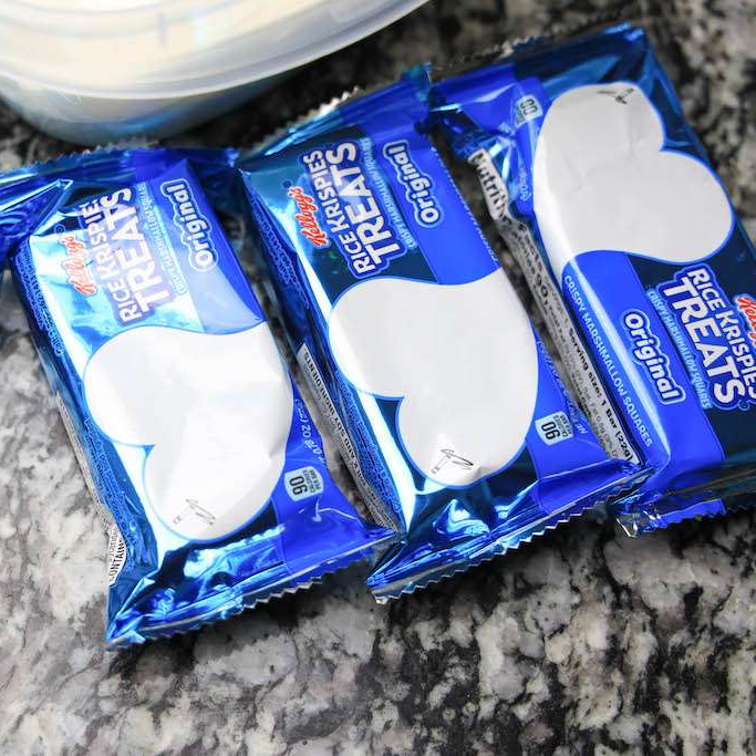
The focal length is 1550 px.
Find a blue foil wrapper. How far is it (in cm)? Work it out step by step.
Position in the image: (416, 342)
Endpoints: (317, 121), (511, 547)
Size in the image = √((511 − 317)² + (547 − 121)²) = 468 px
Actual size ≈ 10.8 cm
Distance = focal length × actual size ÷ size in the image = 1550 × 10.8 ÷ 468 = 35.8 cm
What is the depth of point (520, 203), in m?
0.374
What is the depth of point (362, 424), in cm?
35.4
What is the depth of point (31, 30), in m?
0.332
